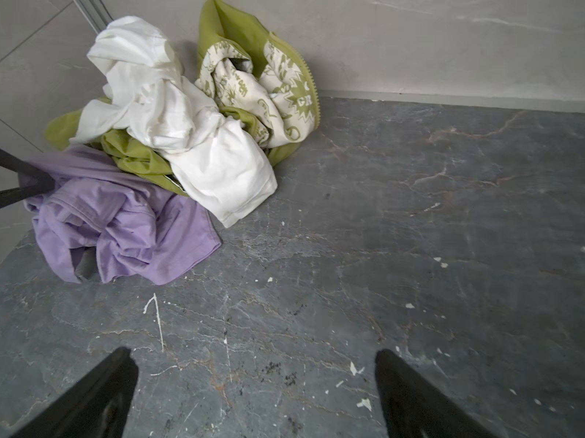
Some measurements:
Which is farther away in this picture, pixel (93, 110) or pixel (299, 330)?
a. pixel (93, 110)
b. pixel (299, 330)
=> a. pixel (93, 110)
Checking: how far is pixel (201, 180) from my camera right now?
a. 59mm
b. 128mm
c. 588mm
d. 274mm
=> d. 274mm
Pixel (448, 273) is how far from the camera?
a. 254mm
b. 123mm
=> a. 254mm
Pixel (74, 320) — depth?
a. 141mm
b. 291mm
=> b. 291mm
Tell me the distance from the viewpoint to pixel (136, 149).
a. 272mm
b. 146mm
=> a. 272mm
